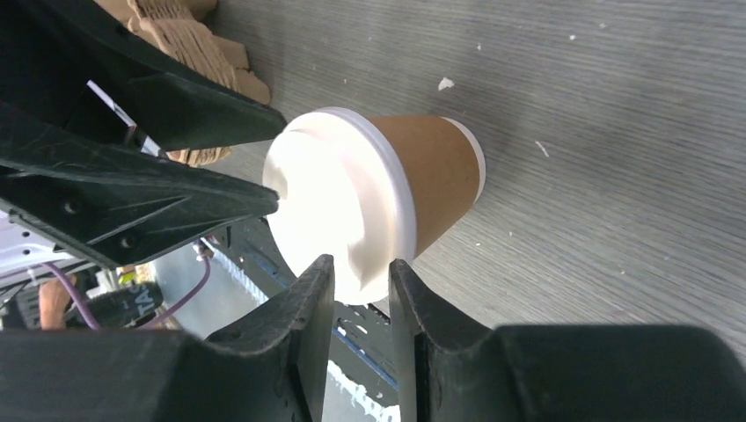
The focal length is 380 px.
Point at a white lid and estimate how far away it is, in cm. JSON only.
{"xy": [335, 176], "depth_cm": 14.5}
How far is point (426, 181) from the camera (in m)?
0.159
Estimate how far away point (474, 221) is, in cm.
23.0
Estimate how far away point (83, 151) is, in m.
0.134
